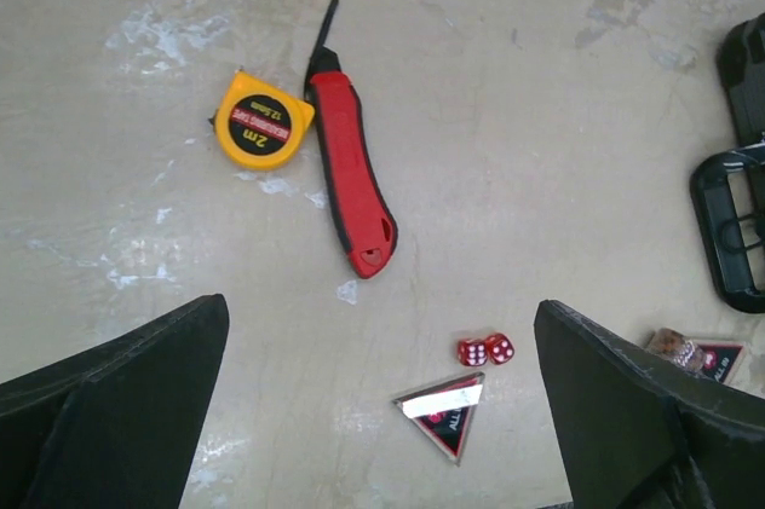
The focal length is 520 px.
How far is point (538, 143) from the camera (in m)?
0.412
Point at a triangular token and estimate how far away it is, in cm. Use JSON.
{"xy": [436, 406], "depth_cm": 38.1}
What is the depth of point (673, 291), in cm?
43.9
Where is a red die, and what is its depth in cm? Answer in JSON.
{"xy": [496, 342], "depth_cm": 38.3}
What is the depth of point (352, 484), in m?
0.372
